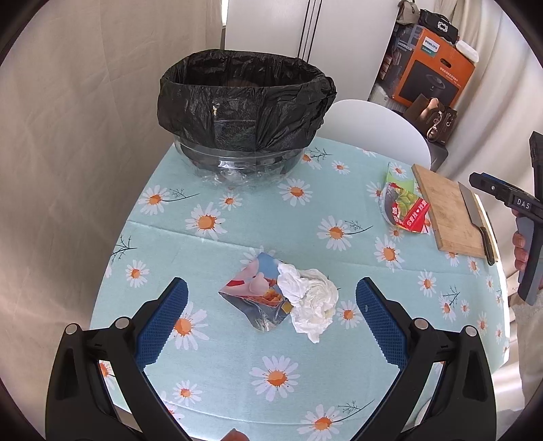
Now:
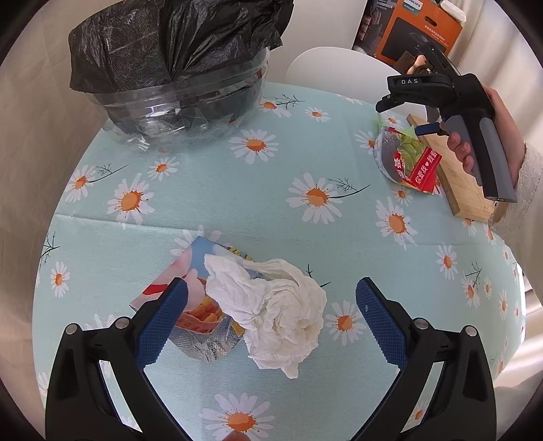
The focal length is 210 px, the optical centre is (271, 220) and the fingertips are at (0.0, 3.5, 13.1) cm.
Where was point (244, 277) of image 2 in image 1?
[298, 276]
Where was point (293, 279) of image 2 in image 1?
[322, 280]
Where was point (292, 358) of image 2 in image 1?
[317, 327]
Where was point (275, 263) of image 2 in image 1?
[312, 271]
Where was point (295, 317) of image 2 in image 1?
[322, 301]
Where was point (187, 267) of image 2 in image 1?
[256, 271]
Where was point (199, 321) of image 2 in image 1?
[268, 301]
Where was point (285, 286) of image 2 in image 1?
[318, 283]
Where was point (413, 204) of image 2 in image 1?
[404, 240]
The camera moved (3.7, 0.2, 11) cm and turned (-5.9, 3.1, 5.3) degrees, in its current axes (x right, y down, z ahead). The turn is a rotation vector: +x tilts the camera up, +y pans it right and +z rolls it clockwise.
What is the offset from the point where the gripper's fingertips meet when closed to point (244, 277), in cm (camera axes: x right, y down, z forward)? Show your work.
In image 1: (298, 276)
Lens distortion: small
Without the rotation = (298, 276) rotated by (5.9, -3.1, -5.3) degrees = (290, 251)
Parallax in x = 290 − 244 = 46 px
Pixels from centre = 290 − 271 = 19 px
Depth = (focal length × move right − pixels from centre × move ahead) / parallax = (210 × 3.7 − 19 × 11) / 46 = (777 − 209) / 46 = 568 / 46 = 12.3 cm
Right of the camera = (x − centre x) × depth / focal length = (244 − 271) × 12.3 / 210 = -1.6 cm
Down from the camera = (y − centre y) × depth / focal length = (277 − 220) × 12.3 / 210 = 3.3 cm
From the fingertips = (right, down, depth) − fingertips = (-1.6, 3.3, 12.3) − (0.0, 3.5, 13.1) = (-1.6, -0.2, -0.8) cm
Between the fingers? yes
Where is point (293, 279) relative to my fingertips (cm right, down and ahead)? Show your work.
In image 1: (322, 280)
Lens distortion: too large to triangulate
Estimated depth ≈ 12.5 cm
Right of the camera = (x − centre x) × depth / focal length = (293 − 271) × 12.5 / 210 = 1.3 cm
Down from the camera = (y − centre y) × depth / focal length = (279 − 220) × 12.5 / 210 = 3.5 cm
From the fingertips = (right, down, depth) − fingertips = (1.3, 3.5, 12.5) − (0.0, 3.5, 13.1) = (1.3, 0.0, -0.6) cm
Between the fingers? yes
